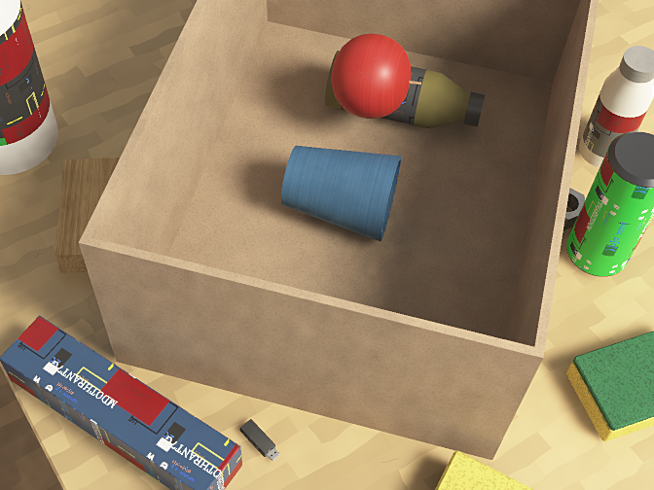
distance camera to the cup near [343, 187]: 0.78 meters
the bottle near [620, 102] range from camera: 0.82 meters
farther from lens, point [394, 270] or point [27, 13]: point [27, 13]
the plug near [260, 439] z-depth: 0.72 meters
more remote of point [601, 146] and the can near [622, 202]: point [601, 146]
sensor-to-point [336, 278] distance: 0.81 meters
